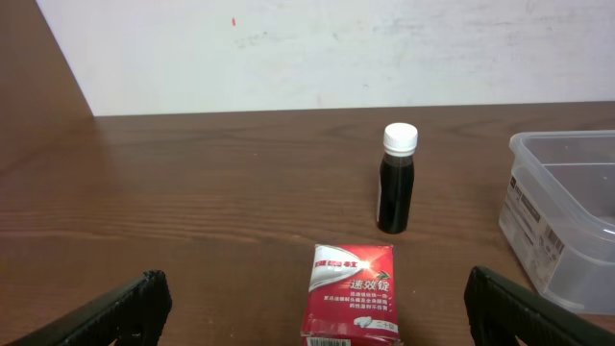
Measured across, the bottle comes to 0.03 m.
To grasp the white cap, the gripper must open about 0.03 m.
